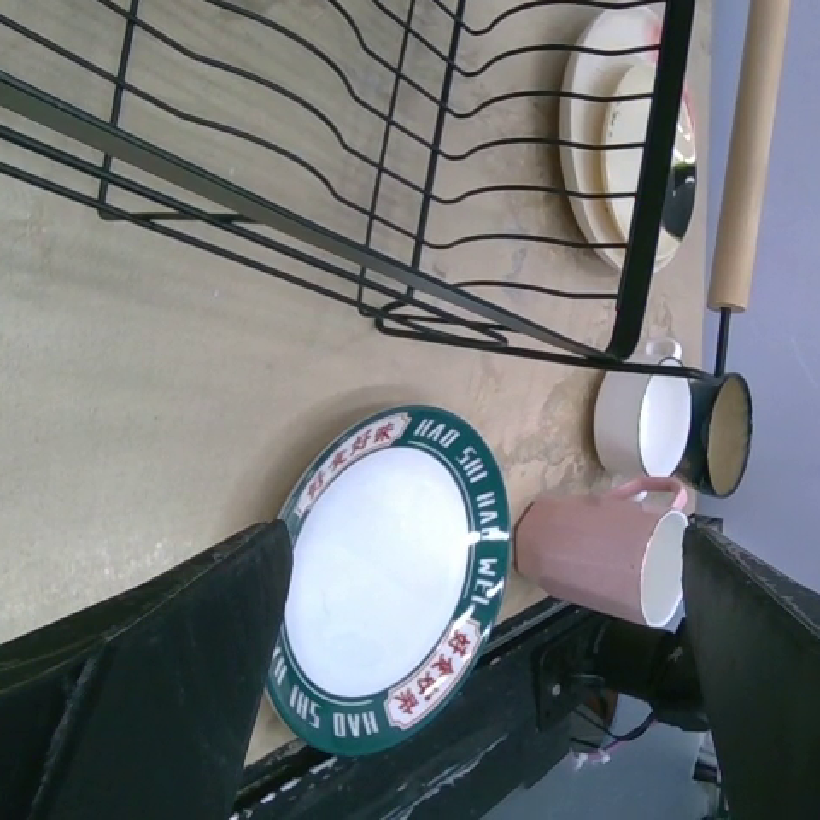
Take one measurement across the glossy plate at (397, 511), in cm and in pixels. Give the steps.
True span: about 19.8 cm
Opposite edges: (377, 751), (405, 407)
Span in the image = sqrt((405 - 377)^2 + (751 - 407)^2) = 345 px
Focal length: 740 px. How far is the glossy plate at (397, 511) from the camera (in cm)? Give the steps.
Depth = focal length * true span / span in the image = 740 * 19.8 / 345 = 42.5 cm
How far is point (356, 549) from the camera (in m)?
0.41
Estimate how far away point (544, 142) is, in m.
0.54
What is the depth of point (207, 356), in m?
0.34
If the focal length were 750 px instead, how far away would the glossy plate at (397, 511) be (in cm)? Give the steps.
Depth = focal length * true span / span in the image = 750 * 19.8 / 345 = 43.0 cm
